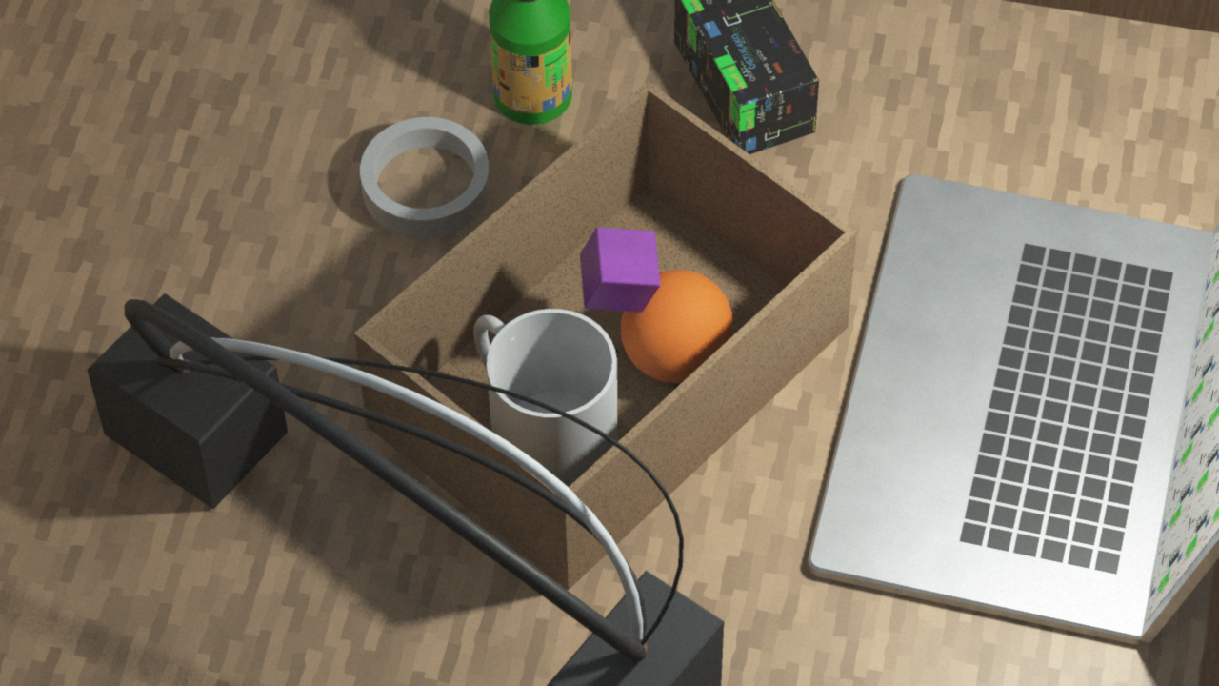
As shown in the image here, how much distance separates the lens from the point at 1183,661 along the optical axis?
2.16 meters

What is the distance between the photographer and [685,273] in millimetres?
2252

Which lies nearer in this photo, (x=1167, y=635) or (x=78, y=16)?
(x=1167, y=635)

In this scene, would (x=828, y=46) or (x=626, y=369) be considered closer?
(x=626, y=369)

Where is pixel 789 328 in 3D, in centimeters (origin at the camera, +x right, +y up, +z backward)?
(12.8, 1.0, -222.8)

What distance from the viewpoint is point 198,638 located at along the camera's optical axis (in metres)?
2.18

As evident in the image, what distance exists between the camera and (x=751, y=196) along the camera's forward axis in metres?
2.28

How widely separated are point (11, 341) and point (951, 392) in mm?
689

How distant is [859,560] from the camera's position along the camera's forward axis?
2195 millimetres

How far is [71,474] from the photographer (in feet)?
7.39

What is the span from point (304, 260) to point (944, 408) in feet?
1.61

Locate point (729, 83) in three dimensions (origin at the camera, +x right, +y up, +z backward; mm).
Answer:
(90, 195, -2362)

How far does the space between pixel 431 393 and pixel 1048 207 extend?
51.7 cm

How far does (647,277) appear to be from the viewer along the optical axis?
2.20 metres

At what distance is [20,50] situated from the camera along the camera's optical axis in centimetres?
247.1

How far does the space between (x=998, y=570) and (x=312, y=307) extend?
21.36 inches
